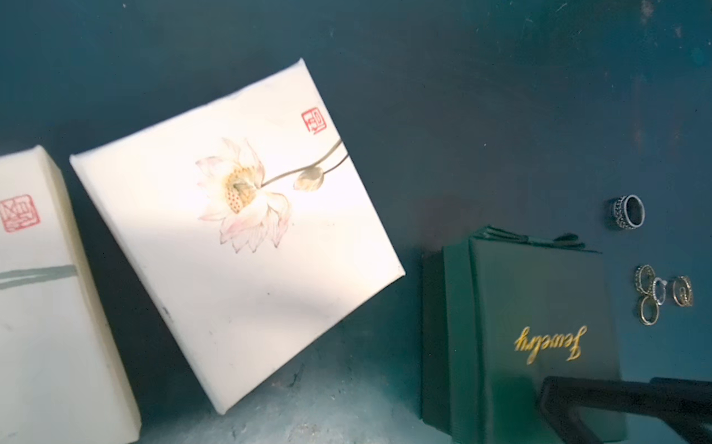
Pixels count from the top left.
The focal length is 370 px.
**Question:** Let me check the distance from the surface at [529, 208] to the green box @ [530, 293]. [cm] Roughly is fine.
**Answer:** 8

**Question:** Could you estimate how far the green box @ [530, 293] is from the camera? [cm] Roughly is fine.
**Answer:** 18

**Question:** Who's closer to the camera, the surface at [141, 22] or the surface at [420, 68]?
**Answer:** surface at [141, 22]

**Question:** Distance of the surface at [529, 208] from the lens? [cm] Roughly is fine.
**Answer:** 24

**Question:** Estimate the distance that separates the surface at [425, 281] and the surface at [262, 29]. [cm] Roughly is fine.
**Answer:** 14

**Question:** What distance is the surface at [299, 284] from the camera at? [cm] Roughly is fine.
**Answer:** 13

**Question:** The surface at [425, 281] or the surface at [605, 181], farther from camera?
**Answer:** surface at [605, 181]

